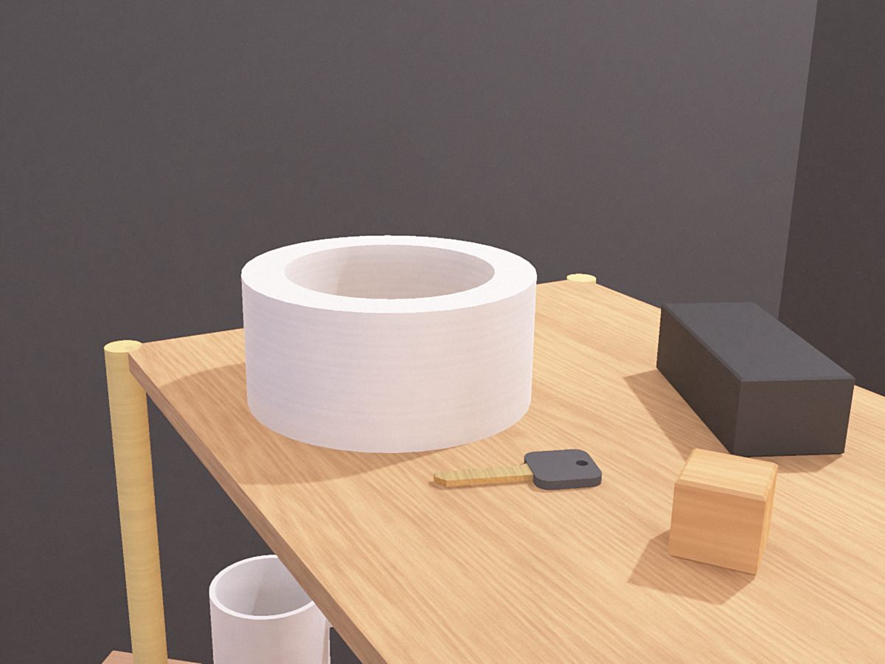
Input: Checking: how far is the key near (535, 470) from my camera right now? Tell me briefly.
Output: Maybe 321 mm.
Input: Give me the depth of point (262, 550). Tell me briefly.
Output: Roughly 1010 mm.
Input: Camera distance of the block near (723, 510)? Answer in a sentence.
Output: It's about 268 mm away.
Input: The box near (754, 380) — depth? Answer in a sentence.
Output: It's 330 mm away.
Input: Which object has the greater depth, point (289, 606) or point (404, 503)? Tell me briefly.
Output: Point (289, 606), by depth.
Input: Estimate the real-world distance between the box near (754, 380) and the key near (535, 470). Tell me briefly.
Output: About 77 mm.
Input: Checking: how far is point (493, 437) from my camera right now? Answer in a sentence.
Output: Point (493, 437) sits about 351 mm away.
